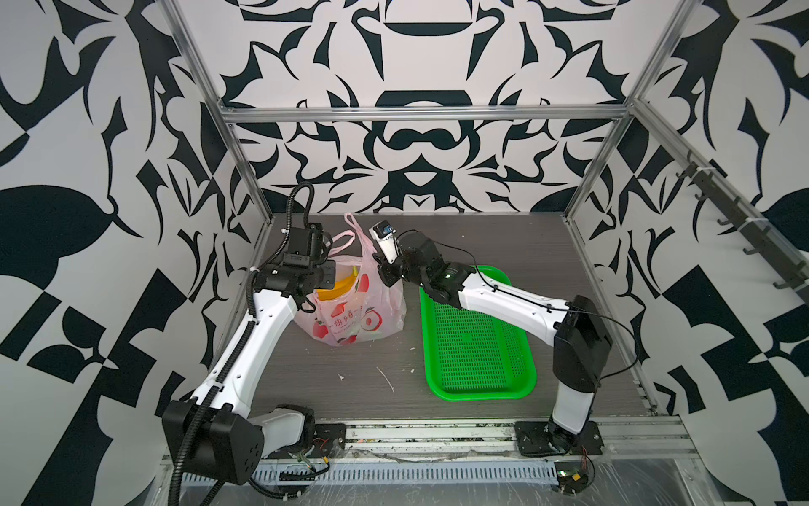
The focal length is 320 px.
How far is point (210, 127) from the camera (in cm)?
95.8
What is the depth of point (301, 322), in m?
0.824
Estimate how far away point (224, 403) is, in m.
0.399
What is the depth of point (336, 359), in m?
0.884
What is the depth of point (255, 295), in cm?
50.8
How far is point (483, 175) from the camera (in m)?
1.175
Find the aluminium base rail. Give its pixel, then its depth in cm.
(395, 440), 76.6 cm
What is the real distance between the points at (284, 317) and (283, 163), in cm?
76.0
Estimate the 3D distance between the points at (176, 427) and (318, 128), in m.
0.867
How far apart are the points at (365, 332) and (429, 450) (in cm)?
31.6
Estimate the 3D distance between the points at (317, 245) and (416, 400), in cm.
48.6
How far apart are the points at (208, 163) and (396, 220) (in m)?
0.653
